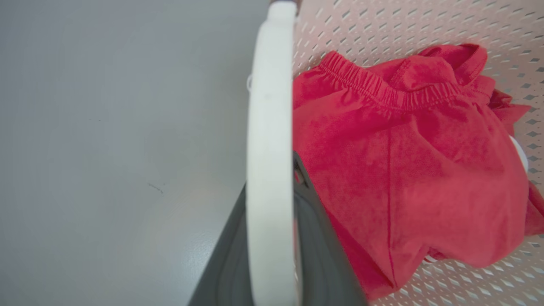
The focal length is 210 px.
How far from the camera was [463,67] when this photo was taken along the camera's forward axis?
170 mm

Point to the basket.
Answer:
(270, 128)

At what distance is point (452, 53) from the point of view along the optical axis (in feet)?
0.576
